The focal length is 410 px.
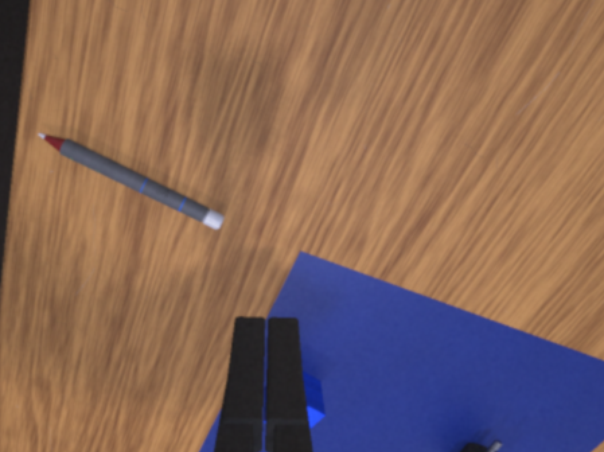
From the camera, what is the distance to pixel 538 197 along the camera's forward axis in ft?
0.712

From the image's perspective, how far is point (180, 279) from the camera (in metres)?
0.224

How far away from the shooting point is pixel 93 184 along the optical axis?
19.6cm

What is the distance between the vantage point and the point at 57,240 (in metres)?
0.208

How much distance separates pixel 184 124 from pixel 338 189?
8.1cm

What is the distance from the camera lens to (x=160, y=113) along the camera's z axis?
18.4 centimetres

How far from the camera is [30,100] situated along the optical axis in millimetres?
177

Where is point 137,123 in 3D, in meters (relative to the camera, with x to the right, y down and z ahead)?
(-0.077, -0.048, 0.185)

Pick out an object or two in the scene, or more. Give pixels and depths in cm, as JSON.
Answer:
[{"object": "pen", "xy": [135, 180], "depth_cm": 18.9}]

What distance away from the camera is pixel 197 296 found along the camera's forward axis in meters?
0.230

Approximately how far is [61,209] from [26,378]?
12.9 cm

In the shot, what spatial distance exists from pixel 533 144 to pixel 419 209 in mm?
60

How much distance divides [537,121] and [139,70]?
185 millimetres

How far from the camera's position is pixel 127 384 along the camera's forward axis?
0.840 ft

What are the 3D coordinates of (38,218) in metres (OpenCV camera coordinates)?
(-0.138, -0.004, 0.202)
